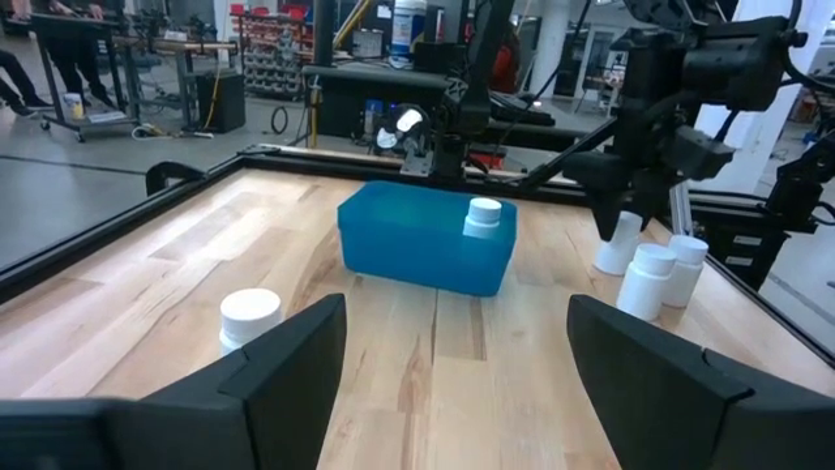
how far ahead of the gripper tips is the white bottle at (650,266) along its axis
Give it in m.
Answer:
Roughly 0.291 m
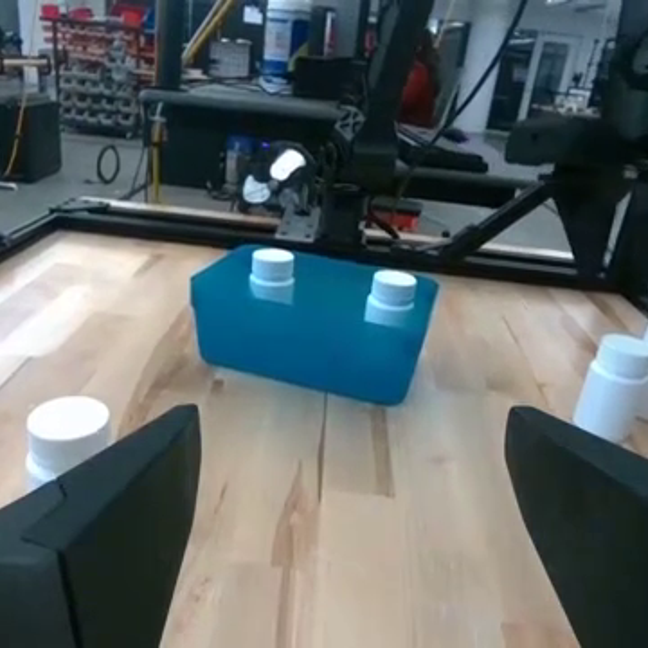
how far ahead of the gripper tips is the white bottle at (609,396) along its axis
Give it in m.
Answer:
Roughly 0.291 m
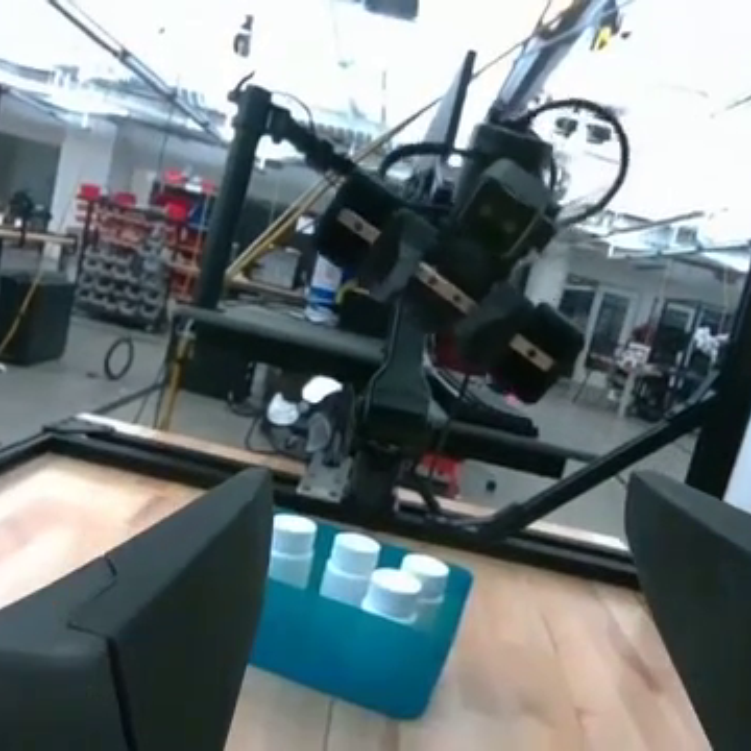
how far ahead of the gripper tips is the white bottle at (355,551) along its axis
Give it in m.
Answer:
Roughly 0.348 m
